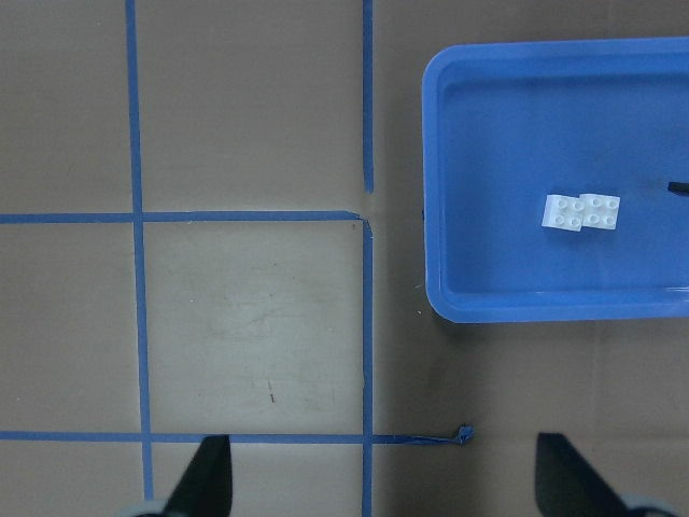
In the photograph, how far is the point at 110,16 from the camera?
0.51 metres

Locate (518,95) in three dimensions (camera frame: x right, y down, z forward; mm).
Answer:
(171, -166, 500)

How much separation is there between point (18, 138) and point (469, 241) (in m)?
0.48

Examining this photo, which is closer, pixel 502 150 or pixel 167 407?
pixel 502 150

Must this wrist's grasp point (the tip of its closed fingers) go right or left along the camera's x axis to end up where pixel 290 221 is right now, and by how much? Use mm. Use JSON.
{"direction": "left", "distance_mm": 72}

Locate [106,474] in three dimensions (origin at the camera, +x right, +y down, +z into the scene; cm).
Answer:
(-26.6, 23.5, 54.8)

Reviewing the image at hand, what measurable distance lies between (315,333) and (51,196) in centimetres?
31.3

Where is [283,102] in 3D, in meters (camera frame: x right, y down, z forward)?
(-0.065, -0.161, 0.509)

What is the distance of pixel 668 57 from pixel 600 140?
0.09m

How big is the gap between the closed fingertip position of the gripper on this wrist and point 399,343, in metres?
0.37

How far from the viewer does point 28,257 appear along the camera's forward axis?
53.0cm

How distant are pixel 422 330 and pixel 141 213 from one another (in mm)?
319

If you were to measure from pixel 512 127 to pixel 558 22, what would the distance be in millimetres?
111

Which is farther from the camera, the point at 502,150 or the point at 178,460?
the point at 178,460

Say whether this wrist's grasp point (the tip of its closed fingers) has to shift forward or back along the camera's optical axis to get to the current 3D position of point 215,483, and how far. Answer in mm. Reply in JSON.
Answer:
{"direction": "back", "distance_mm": 32}

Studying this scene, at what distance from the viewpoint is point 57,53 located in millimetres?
511

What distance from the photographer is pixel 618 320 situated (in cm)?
51.8

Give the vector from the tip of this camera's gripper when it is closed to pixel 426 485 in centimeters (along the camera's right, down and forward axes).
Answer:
(7.3, 18.5, 37.9)

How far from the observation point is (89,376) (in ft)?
1.77

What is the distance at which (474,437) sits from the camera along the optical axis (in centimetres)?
53.3

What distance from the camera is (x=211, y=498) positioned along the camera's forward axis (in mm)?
124

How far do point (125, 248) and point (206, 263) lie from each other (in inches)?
3.42

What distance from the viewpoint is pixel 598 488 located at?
11.3 centimetres

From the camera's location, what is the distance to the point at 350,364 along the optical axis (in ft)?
1.74
